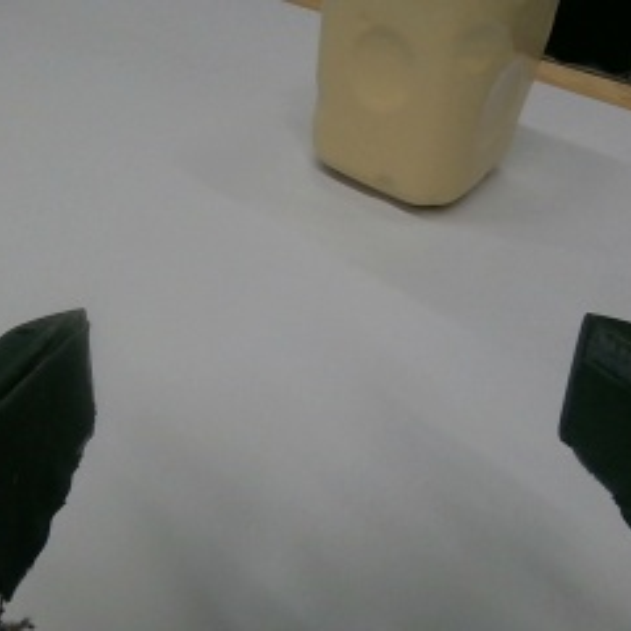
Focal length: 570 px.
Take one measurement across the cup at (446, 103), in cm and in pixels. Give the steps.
Real size ≈ 9.5 cm
Edge pixels: (316, 103), (524, 103)
Size in the image = 524 − 316 = 208 px
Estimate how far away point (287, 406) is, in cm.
19.1
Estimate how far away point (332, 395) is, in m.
0.195
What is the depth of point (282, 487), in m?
0.170
